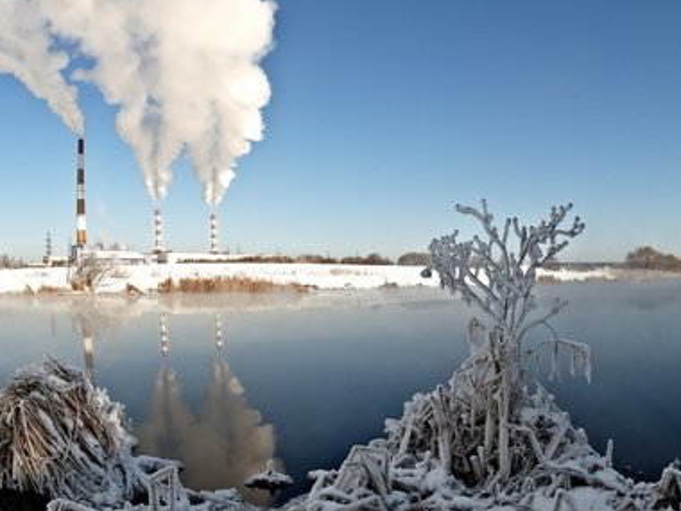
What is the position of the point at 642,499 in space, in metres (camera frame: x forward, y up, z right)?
(6.71, -2.65, 3.27)

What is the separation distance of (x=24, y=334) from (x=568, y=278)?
59900 millimetres

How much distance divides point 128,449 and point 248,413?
11.4 ft

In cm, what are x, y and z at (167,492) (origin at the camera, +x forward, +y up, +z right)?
(686, -245, -176)

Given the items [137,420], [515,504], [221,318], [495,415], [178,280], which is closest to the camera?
[515,504]

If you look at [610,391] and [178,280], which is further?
[178,280]

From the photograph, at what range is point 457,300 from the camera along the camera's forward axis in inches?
1454

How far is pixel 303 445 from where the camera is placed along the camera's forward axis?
33.1 feet

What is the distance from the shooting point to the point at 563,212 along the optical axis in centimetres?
818

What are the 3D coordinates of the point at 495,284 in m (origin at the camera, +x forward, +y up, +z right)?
(8.39, -0.39, 2.06)

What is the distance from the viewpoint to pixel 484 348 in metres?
8.24

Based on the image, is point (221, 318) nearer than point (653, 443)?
No

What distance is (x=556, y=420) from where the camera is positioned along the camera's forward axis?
26.8 feet

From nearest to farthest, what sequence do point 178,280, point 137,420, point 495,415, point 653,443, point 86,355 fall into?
point 495,415 → point 653,443 → point 137,420 → point 86,355 → point 178,280

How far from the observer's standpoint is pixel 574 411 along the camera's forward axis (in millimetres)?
11621

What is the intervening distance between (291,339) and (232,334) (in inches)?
105

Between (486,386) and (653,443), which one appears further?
(653,443)

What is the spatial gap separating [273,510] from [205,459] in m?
2.56

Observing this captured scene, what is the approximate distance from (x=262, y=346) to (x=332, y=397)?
7.32m

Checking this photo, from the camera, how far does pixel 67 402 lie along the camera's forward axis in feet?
28.3

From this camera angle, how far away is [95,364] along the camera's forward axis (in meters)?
17.6

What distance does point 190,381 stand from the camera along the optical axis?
15147mm

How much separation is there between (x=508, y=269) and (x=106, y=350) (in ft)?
49.6
